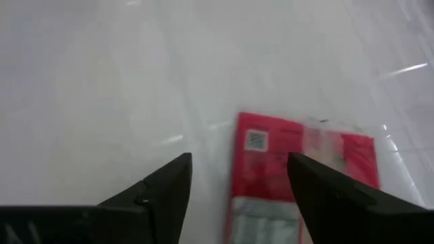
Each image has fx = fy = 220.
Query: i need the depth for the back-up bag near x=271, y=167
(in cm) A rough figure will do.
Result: 12
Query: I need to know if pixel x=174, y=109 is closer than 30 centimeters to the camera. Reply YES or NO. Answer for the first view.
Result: YES.
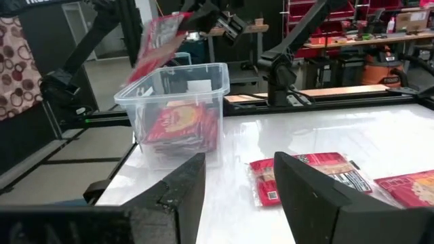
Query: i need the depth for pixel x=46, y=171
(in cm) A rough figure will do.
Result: 194
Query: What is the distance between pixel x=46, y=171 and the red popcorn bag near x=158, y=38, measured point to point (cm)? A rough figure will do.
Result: 220
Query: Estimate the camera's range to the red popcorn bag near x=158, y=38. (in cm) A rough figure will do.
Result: 38
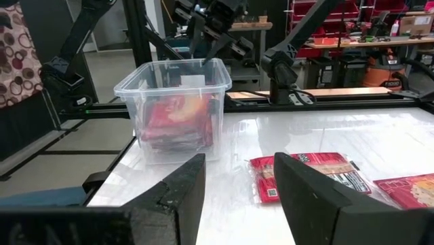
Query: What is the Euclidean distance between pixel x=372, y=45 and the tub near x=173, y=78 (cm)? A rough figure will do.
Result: 288
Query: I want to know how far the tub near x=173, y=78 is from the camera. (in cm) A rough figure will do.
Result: 55
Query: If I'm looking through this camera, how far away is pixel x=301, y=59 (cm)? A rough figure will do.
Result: 325
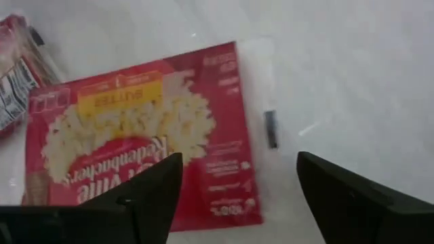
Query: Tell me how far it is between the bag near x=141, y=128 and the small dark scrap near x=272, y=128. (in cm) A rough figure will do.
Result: 8
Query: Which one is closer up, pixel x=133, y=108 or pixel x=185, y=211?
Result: pixel x=185, y=211
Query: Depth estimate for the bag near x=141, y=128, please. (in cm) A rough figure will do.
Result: 13
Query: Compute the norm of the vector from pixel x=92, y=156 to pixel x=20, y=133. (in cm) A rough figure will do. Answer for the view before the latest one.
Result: 83
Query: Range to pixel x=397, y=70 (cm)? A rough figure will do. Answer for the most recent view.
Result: 12
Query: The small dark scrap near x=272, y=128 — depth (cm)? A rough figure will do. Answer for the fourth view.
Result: 13
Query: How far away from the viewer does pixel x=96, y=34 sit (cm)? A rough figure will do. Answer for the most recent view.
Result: 18
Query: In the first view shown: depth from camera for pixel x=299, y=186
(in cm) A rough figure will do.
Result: 9
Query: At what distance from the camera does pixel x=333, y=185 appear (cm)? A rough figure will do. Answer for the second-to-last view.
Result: 7
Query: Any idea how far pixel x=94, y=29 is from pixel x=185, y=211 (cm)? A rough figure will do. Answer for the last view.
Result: 17
